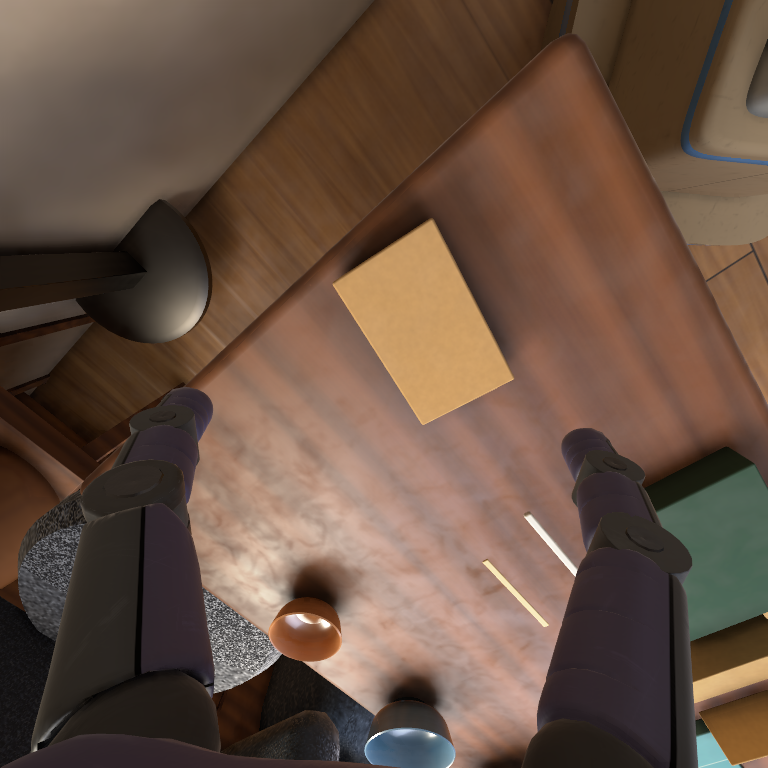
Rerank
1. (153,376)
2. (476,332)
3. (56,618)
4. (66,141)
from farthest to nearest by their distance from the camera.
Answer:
(153,376) → (66,141) → (56,618) → (476,332)

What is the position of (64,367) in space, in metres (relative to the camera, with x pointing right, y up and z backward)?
(-0.998, 0.052, -1.110)

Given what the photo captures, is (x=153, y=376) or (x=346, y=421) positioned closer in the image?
(x=346, y=421)

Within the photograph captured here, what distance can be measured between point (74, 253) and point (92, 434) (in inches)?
30.29

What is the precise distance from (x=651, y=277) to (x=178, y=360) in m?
1.16

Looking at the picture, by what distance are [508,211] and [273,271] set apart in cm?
84.1

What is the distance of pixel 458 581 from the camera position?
0.39m

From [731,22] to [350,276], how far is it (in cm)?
54.5

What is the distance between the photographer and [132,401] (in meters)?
1.14

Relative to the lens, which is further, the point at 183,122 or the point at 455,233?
the point at 183,122

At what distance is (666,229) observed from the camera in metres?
0.25

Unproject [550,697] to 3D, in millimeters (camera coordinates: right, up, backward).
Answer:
(25, -47, -54)

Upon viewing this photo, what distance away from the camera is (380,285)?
0.25 meters

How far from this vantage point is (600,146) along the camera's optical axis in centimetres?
23.5

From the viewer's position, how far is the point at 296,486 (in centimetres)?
35.0

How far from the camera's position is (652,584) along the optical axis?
68 mm

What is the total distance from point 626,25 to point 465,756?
118.6cm

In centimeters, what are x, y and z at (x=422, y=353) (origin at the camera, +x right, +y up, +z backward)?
(2.8, 2.3, -26.3)

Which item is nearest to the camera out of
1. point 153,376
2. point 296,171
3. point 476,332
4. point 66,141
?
point 476,332

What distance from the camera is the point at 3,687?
42.0 centimetres

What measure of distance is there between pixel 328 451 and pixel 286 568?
0.16m

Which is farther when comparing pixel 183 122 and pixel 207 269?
pixel 207 269

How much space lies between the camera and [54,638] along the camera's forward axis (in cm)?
47.4
